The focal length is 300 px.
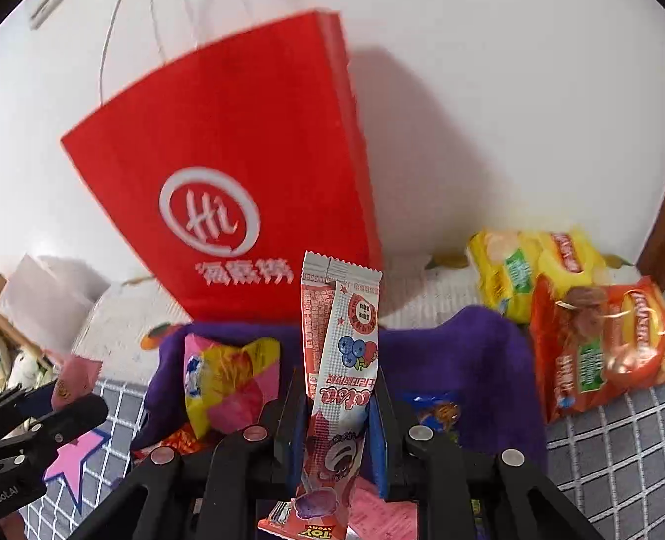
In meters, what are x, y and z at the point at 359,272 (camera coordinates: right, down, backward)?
(0.009, 0.001, -0.104)

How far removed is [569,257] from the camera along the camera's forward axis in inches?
9.53

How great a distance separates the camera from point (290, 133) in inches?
6.49

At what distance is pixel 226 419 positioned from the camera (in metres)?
0.21

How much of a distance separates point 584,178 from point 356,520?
0.42 metres

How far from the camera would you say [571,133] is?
0.23 metres

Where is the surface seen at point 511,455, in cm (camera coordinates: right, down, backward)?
(4.7, 4.8, -5.8)

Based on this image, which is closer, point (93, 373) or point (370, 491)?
point (93, 373)

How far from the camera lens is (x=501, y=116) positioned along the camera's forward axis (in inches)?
9.57

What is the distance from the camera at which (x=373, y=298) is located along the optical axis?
103 millimetres

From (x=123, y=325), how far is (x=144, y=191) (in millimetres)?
290

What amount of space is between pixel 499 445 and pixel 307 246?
212 millimetres

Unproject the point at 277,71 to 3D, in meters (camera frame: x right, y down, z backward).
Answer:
(-0.030, -0.108, -0.137)

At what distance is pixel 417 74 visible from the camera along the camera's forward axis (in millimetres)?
231

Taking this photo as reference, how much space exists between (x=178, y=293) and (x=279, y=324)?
120mm

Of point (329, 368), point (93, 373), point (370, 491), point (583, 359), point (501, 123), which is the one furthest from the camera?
point (501, 123)

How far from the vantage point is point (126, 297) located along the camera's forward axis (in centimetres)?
42.5

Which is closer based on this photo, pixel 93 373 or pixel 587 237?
pixel 93 373

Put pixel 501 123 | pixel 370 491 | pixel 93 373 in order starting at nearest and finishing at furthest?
1. pixel 93 373
2. pixel 370 491
3. pixel 501 123

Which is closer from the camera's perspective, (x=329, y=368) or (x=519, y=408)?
(x=329, y=368)

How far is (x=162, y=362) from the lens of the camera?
27.1 centimetres

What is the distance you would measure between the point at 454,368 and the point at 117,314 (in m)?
0.49

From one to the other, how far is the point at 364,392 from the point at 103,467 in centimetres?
34.7
